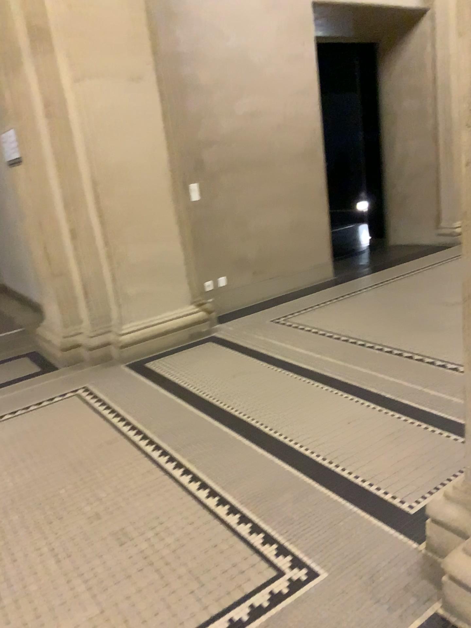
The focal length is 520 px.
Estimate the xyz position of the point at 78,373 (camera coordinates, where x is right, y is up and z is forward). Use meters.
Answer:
(-1.18, -0.50, 3.94)

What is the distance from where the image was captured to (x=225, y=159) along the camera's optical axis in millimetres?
4820

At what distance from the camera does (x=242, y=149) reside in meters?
4.93

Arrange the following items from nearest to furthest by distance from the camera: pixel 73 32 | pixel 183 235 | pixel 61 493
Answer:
pixel 61 493 < pixel 73 32 < pixel 183 235

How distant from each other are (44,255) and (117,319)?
2.61ft

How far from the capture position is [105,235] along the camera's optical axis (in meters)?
3.94

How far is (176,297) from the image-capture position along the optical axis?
432cm

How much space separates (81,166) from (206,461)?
2.38 meters

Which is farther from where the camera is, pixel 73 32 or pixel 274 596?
pixel 73 32

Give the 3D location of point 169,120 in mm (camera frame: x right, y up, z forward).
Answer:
(-544, 1562, 4363)

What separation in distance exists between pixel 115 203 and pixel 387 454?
264 cm

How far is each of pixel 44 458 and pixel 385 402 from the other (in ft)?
6.08

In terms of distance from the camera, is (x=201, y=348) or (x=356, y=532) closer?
(x=356, y=532)

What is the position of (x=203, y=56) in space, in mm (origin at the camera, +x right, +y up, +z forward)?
(-268, 2185, 4551)

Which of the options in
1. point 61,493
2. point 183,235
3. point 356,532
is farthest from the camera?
point 183,235

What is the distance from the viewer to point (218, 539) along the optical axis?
6.52ft

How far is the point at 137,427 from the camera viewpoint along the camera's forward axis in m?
2.97

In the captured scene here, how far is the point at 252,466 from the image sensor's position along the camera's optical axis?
95.8 inches

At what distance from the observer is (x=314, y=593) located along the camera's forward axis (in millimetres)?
1687

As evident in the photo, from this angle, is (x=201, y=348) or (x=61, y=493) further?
(x=201, y=348)

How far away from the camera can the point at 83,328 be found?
13.6 feet

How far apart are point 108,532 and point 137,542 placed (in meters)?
0.16

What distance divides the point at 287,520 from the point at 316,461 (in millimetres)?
415
